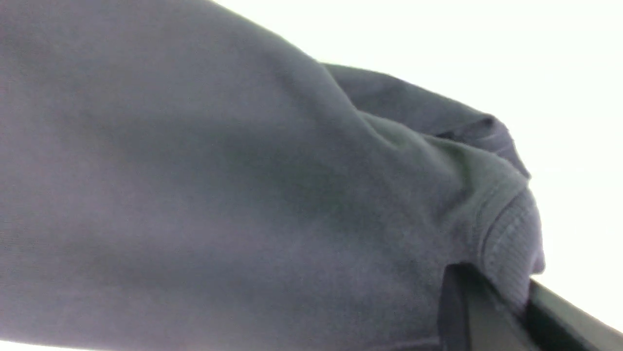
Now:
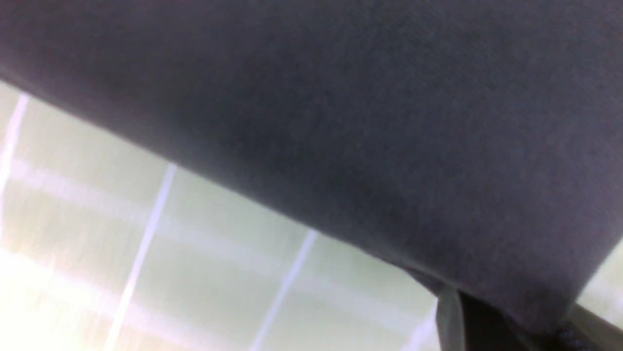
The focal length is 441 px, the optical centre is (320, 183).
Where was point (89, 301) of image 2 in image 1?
out of view
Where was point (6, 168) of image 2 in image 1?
out of view
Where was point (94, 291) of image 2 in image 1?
out of view
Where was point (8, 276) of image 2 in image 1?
out of view
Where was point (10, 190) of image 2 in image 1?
out of view
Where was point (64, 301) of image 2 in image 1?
out of view
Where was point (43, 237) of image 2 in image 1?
out of view
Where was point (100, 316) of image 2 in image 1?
out of view
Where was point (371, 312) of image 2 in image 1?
out of view
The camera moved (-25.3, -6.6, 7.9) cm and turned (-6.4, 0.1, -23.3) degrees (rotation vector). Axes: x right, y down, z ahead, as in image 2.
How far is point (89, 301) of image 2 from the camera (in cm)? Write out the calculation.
Match in image 1: out of view, so can't triangulate
Depth by eye ≈ 14.6 cm
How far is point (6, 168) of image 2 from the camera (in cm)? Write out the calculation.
Match in image 1: out of view, so can't triangulate
Depth by eye ≈ 13.3 cm
